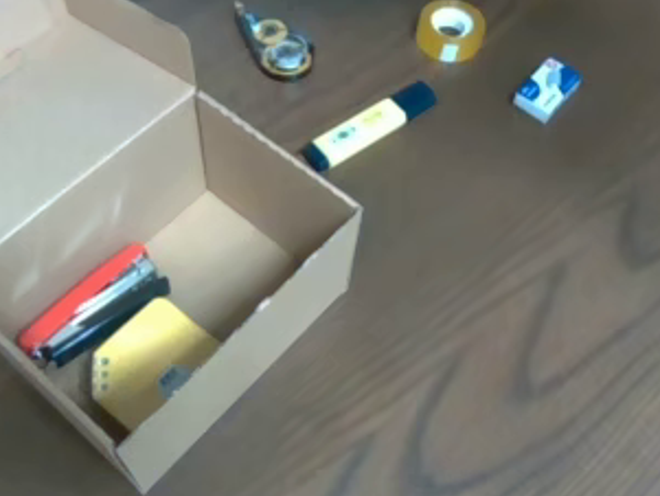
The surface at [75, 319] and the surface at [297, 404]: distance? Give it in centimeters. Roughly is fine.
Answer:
approximately 15 centimetres
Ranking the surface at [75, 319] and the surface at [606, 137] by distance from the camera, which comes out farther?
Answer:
the surface at [606, 137]
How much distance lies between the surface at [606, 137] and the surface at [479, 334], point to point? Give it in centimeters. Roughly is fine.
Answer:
approximately 21 centimetres
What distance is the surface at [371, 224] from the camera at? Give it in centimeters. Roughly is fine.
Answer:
approximately 52 centimetres
